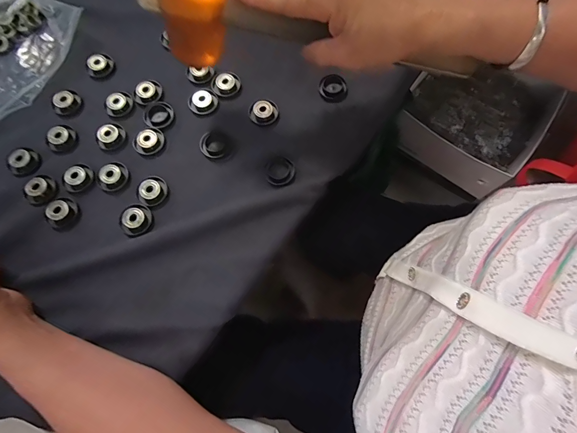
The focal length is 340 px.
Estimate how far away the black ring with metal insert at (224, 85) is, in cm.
39.8
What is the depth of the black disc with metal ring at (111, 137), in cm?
37.9
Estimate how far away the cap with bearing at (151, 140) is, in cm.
38.4
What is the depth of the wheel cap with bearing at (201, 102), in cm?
39.2
